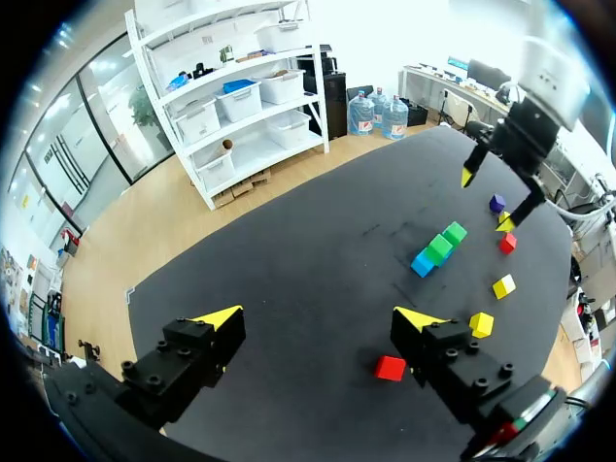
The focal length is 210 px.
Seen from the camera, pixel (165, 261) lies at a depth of 1.251 m.
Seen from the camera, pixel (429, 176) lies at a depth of 0.422 m.
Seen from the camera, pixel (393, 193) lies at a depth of 0.400 m.
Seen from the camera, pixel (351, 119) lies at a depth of 1.807 m.
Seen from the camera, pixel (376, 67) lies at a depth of 1.702 m.
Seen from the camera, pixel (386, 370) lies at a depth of 0.192 m.
